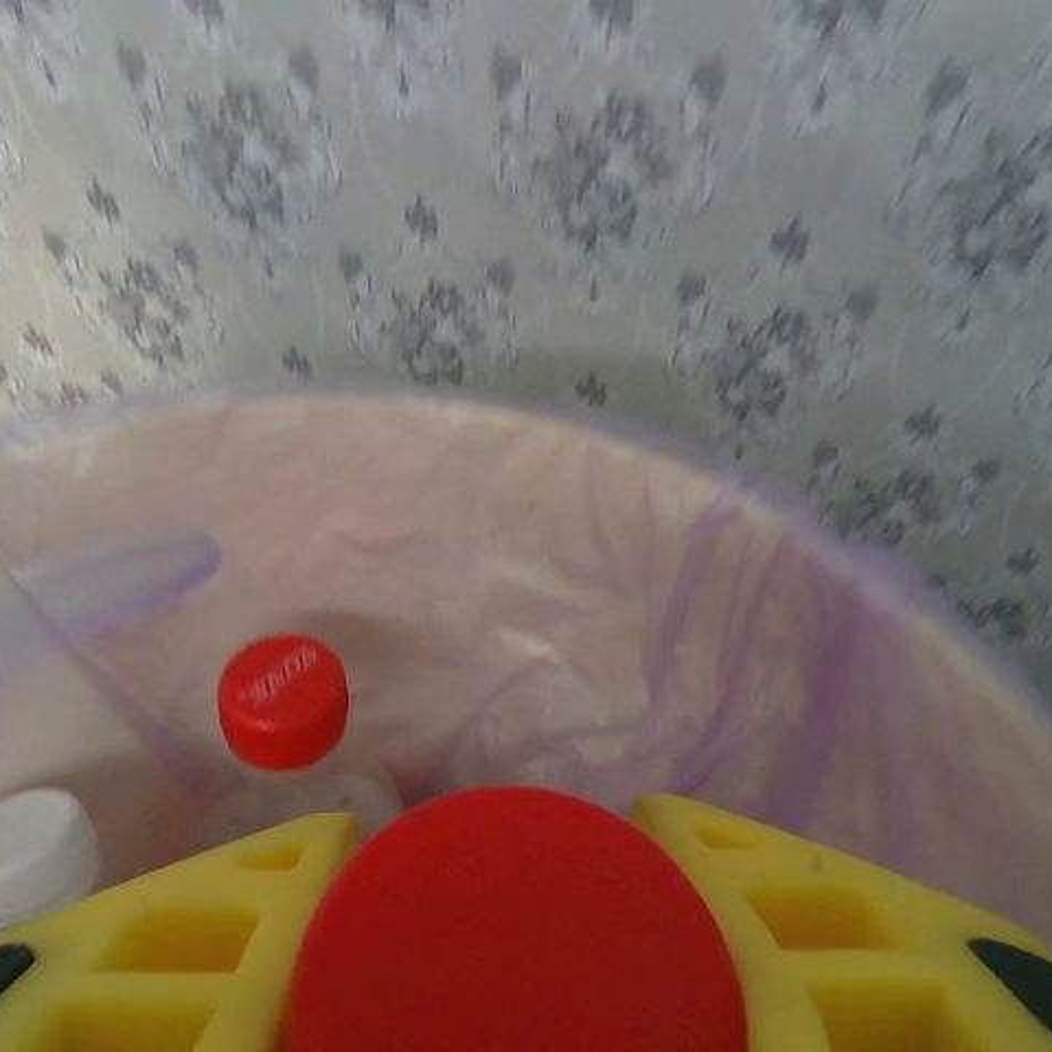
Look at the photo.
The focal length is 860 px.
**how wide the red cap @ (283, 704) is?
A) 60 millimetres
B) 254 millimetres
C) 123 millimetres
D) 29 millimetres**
D)

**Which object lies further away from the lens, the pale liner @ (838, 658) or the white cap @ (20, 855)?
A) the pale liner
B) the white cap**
B)

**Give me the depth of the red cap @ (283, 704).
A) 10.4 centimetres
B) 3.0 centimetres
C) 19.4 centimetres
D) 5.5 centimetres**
C)

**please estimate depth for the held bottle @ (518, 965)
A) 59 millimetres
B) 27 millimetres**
A)

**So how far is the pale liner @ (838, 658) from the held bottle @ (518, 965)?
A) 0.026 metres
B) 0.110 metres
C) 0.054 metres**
B)

